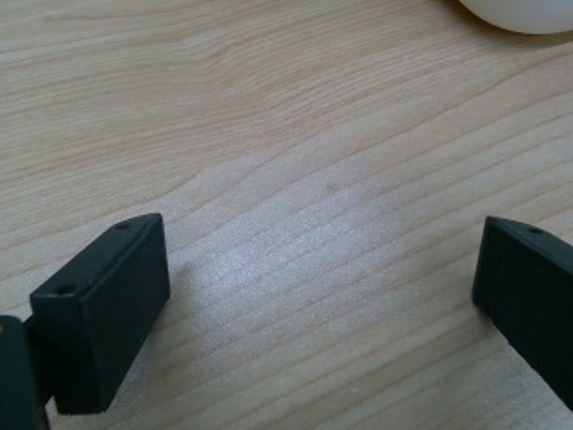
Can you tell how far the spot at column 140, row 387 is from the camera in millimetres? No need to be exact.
About 93 millimetres from the camera.
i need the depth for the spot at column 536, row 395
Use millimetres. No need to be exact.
Roughly 93 millimetres from the viewpoint.
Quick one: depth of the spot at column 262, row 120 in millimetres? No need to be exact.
Around 131 millimetres.
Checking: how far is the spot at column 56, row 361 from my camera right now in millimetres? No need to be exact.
Around 63 millimetres.
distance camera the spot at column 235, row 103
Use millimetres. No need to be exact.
It's roughly 134 millimetres from the lens.
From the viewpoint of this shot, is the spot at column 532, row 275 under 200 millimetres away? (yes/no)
yes
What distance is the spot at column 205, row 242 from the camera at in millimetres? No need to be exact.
I'd estimate 111 millimetres.
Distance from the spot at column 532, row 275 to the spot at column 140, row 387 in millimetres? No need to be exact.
About 89 millimetres, straight-line.
